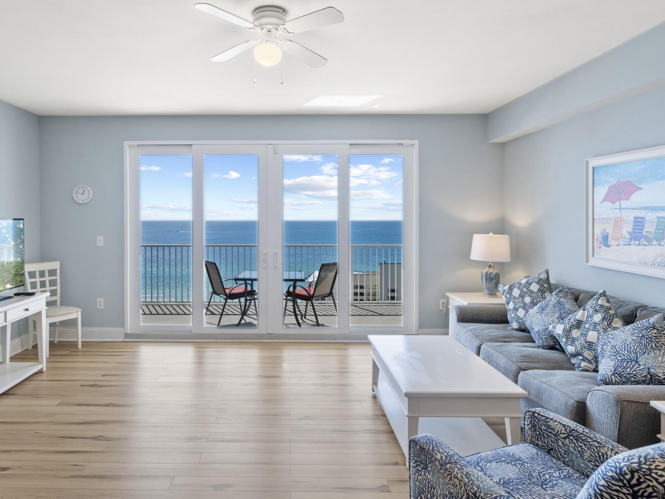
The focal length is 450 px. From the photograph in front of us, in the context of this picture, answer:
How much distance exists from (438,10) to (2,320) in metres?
3.74

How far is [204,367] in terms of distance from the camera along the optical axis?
160 inches

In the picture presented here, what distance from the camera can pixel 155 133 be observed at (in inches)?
195

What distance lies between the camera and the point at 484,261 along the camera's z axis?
5.04 metres

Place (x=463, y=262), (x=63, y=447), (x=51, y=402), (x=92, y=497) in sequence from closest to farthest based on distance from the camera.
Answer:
1. (x=92, y=497)
2. (x=63, y=447)
3. (x=51, y=402)
4. (x=463, y=262)

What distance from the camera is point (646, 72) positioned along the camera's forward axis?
2.84m

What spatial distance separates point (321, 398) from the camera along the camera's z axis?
340 centimetres

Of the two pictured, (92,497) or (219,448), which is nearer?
(92,497)

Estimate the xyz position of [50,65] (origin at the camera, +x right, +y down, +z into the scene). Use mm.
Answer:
(-2118, -1381, 3255)

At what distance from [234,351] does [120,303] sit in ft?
4.98

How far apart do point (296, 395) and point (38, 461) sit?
1.70 meters

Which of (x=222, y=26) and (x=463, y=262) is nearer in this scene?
(x=222, y=26)

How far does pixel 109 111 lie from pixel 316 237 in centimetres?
264

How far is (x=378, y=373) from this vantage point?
349cm

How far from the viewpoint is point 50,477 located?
224 centimetres

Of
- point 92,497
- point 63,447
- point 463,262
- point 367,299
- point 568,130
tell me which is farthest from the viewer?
point 367,299

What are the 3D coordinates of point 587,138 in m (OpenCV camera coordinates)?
(2.06, -0.90, 3.74)

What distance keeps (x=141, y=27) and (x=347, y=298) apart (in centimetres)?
340

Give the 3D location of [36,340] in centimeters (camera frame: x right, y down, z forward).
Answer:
(-320, 98, 468)

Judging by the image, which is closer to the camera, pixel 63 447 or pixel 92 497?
pixel 92 497

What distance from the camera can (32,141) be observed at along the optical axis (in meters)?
4.76

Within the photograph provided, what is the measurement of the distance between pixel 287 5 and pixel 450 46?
1.21 metres

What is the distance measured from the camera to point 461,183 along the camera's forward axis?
5.17 metres
